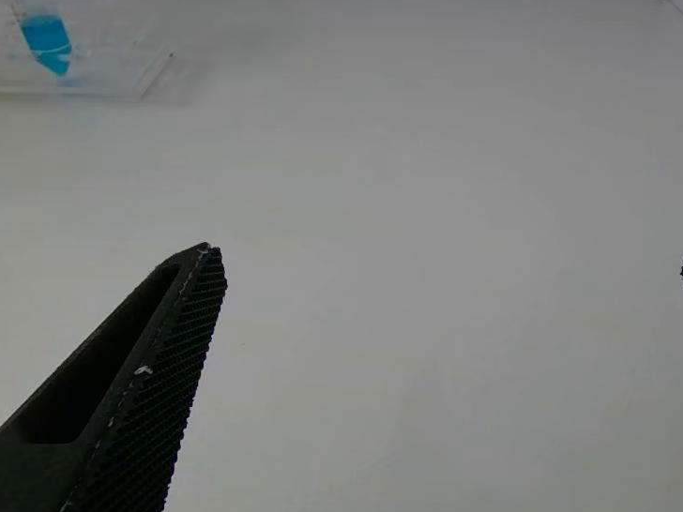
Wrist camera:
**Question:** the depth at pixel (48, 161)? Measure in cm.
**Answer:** Approx. 46.1 cm.

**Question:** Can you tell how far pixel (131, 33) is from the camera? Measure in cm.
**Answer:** Approx. 53.3 cm.

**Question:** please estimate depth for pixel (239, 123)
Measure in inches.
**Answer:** Approx. 19.4 in.

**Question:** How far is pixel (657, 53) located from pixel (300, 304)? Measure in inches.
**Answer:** Approx. 17.4 in.

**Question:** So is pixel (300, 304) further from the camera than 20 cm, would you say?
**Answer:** Yes.

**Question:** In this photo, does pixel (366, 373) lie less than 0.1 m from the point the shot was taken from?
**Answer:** No.

